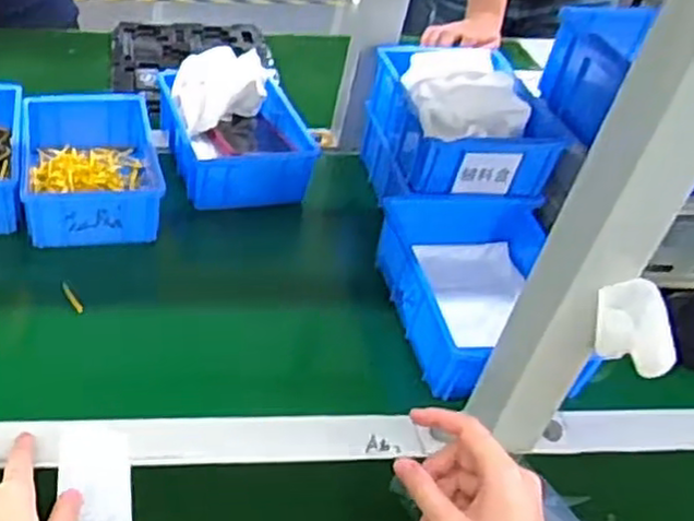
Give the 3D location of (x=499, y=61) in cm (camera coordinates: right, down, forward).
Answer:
(15.0, -20.7, 89.0)

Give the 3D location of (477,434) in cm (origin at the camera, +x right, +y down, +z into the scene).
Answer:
(7.7, 10.9, 49.1)

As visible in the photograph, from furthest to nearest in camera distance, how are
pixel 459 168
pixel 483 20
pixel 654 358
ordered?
1. pixel 483 20
2. pixel 459 168
3. pixel 654 358

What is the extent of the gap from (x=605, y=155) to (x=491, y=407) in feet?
0.68

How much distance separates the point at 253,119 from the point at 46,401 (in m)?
0.42

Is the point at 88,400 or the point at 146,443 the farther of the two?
the point at 88,400

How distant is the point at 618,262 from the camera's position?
0.49 m

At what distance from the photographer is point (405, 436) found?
1.977 ft

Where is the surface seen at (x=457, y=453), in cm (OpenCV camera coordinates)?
(6.9, 12.7, 51.4)

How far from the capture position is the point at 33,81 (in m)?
1.02

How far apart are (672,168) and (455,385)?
24.3 cm

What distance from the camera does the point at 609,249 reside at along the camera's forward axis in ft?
1.58

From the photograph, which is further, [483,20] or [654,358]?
[483,20]

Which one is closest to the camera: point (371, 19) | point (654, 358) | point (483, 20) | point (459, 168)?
point (654, 358)

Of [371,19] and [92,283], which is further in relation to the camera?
[371,19]

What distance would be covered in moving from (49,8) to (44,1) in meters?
0.01

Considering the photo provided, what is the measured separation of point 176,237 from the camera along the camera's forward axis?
2.621ft

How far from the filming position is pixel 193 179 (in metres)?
0.77

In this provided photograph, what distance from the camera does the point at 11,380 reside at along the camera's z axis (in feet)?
2.65

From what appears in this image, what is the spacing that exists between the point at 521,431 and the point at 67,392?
1.663 feet

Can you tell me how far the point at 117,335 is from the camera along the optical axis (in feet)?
2.67

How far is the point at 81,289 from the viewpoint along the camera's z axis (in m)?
0.78

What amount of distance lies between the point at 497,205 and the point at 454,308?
10.3cm
